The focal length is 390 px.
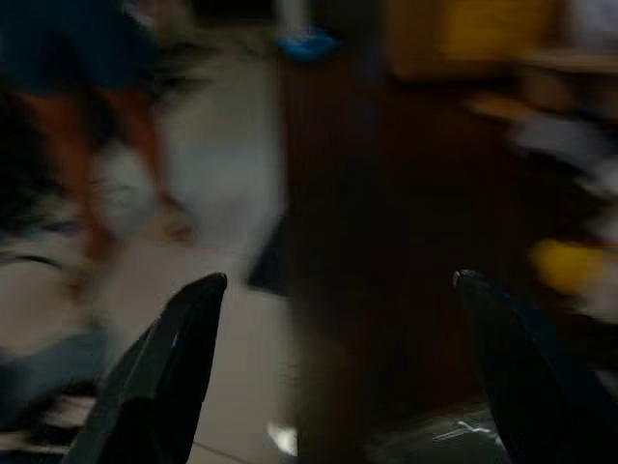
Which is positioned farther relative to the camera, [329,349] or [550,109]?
[550,109]

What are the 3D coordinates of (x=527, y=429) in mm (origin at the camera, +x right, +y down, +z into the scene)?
(42, 38, 74)

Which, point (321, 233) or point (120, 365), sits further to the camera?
point (321, 233)

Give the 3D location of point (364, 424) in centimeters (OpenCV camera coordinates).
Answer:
(2.4, 8.3, 16.3)

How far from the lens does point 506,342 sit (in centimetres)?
8.4

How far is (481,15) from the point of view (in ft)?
1.26

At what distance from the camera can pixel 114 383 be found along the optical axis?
2.68 inches

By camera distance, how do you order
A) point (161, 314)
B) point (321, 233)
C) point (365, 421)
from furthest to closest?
1. point (321, 233)
2. point (365, 421)
3. point (161, 314)

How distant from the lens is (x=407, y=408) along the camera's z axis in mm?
167

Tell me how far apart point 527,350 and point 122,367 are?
0.254ft

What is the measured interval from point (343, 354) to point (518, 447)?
0.393 feet

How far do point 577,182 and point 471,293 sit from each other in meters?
0.26

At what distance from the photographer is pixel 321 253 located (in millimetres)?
253

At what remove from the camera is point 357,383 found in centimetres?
17.9

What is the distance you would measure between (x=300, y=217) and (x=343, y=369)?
0.418 feet

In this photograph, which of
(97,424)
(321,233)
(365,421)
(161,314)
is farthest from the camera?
(321,233)

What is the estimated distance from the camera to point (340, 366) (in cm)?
18.7

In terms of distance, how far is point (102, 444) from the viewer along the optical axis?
0.197 feet

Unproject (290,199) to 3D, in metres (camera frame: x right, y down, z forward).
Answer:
(-0.014, -0.021, 0.304)

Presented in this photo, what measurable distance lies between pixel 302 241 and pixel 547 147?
0.698 feet

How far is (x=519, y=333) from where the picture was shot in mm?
80

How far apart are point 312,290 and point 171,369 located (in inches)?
6.29

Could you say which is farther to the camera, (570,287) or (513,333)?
(570,287)
